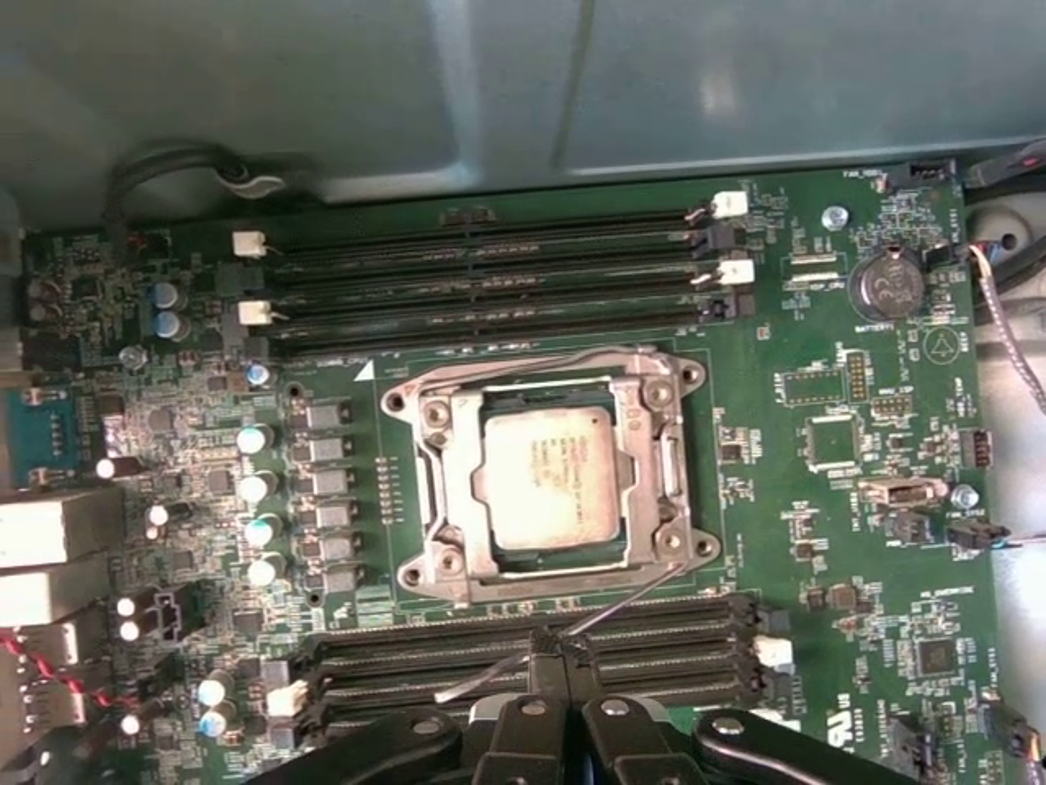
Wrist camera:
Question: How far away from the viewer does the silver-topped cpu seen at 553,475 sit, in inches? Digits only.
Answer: 7.8

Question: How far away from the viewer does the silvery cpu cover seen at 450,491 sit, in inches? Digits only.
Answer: 7.9

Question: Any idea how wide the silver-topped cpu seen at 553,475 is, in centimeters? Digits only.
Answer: 4.2

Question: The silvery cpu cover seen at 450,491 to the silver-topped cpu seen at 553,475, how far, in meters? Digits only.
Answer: 0.032

